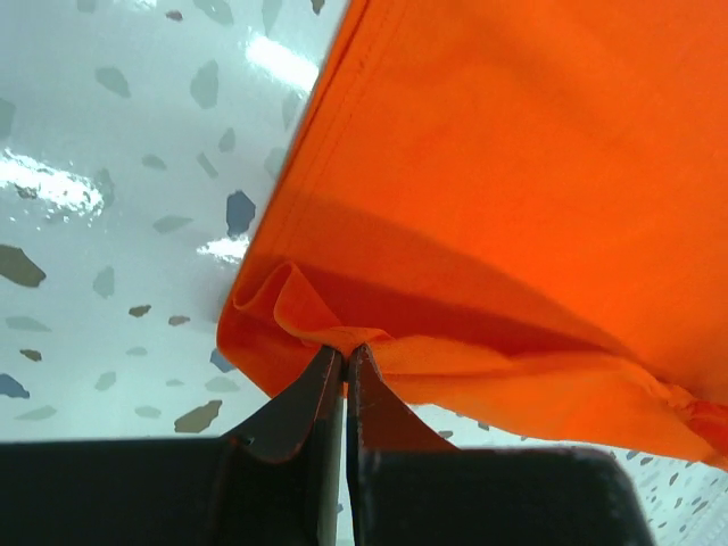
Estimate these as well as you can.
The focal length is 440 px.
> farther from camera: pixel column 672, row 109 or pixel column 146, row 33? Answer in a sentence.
Between pixel column 146, row 33 and pixel column 672, row 109, the one that lies farther from the camera is pixel column 672, row 109.
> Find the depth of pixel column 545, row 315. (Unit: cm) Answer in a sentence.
Looking through the camera, pixel column 545, row 315 is about 28.1 centimetres away.
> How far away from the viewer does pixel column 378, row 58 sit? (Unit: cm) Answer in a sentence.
Pixel column 378, row 58 sits 18.2 centimetres from the camera.
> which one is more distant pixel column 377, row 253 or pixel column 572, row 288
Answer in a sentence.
Measured from the camera, the farther of pixel column 377, row 253 and pixel column 572, row 288 is pixel column 572, row 288.
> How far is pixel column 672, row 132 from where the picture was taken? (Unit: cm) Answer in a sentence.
Pixel column 672, row 132 appears at a camera distance of 24.4 centimetres.
